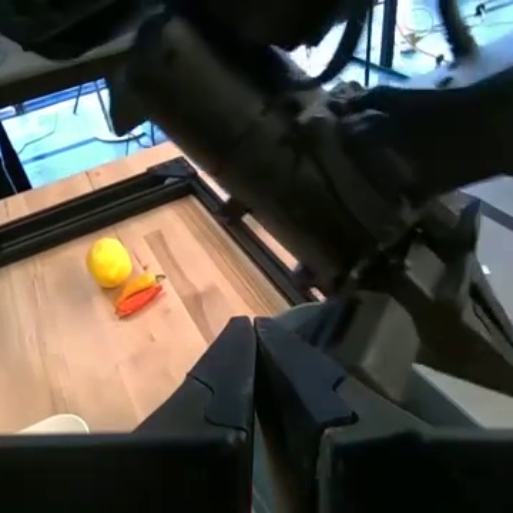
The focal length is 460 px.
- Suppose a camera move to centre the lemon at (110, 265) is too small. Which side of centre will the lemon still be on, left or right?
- Left.
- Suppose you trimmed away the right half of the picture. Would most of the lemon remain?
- Yes.
